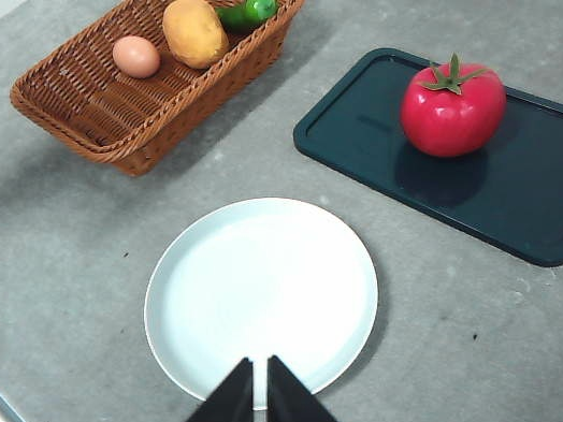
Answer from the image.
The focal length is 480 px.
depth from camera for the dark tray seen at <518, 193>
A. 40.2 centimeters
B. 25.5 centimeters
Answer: A.
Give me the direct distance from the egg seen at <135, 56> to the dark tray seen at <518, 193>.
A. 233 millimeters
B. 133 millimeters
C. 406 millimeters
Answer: C.
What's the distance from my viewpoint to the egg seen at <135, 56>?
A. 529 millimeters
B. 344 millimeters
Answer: A.
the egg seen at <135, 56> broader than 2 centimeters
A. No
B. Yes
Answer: B.
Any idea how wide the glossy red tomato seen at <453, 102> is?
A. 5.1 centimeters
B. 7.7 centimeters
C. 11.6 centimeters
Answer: B.
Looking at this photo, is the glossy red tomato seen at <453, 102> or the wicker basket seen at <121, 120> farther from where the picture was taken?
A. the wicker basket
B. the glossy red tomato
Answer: A.
